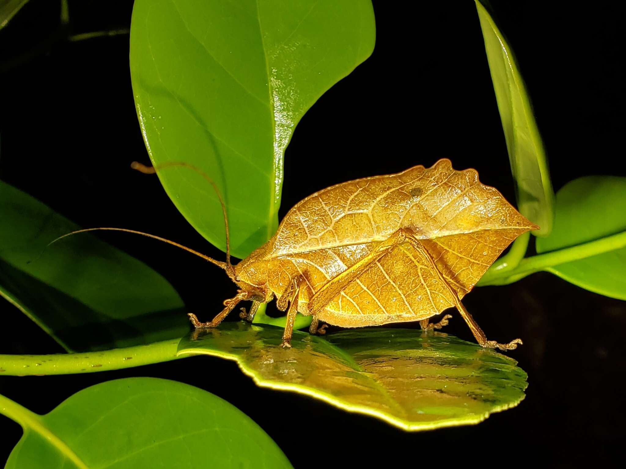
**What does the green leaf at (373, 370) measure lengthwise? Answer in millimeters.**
46 mm

